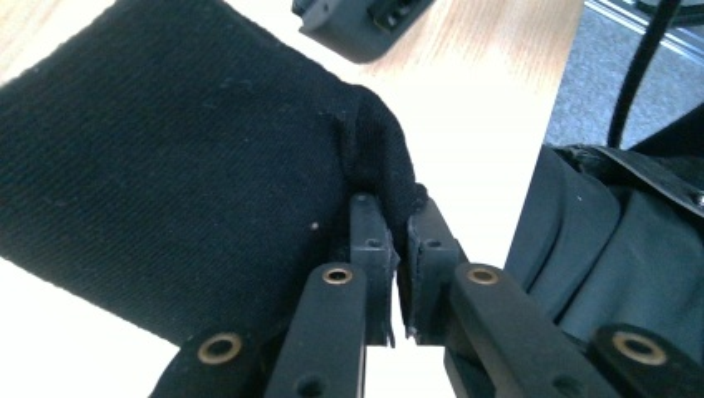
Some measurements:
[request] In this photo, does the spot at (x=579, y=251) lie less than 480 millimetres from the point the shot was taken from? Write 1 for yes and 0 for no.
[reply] 1
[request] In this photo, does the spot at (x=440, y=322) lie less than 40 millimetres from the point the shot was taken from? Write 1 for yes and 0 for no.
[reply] 0
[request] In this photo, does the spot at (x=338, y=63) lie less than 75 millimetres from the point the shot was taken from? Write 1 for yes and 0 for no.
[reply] 0
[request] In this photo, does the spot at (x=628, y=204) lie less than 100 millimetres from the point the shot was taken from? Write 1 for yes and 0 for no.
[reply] 0
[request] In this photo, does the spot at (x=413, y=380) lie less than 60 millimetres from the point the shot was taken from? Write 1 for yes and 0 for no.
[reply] 0
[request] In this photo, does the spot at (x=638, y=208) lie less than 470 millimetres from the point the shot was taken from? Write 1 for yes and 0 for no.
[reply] 1
